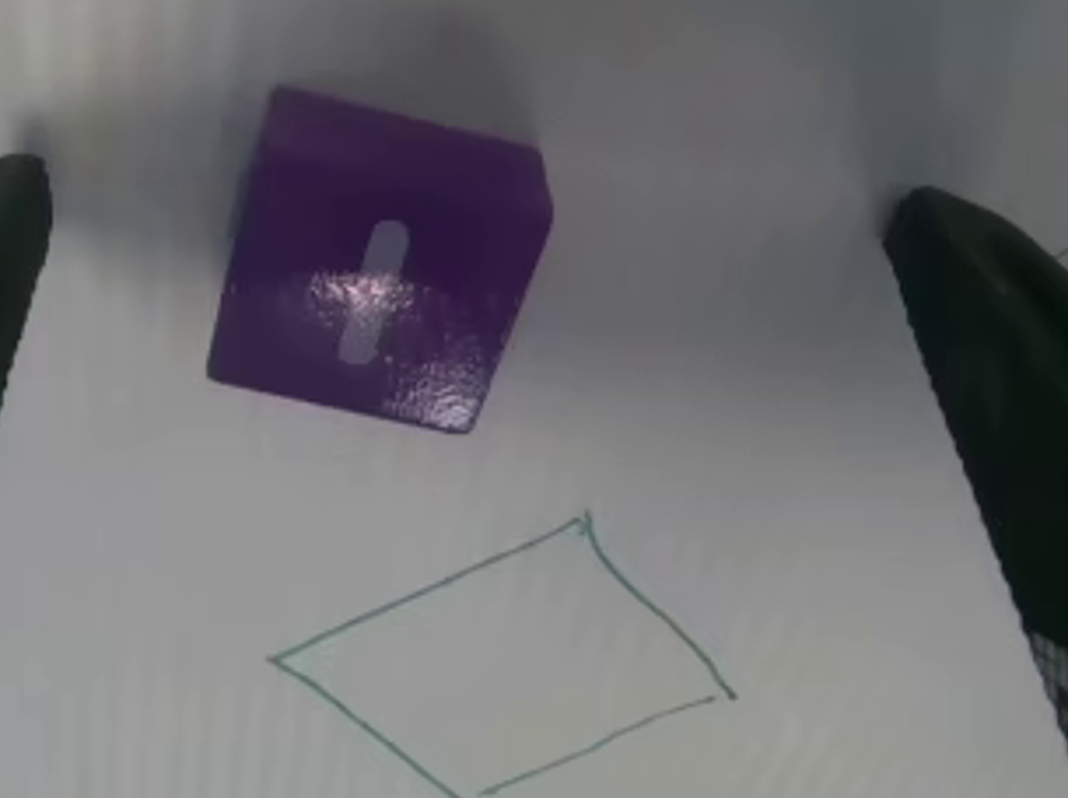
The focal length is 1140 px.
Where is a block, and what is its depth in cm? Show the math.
Position in the image: (393, 229)
Opposite edges: (348, 406), (418, 120)
Size in the image = sqrt((418 - 348)**2 + (406 - 120)**2) = 294 px
Real size ~ 3.1 cm
Depth = focal length * real size / size in the image = 1140 * 3.1 / 294 = 12.0 cm
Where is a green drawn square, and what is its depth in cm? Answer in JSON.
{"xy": [523, 659], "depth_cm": 16.6}
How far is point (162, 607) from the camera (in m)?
0.163
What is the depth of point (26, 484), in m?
0.152
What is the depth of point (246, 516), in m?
0.153
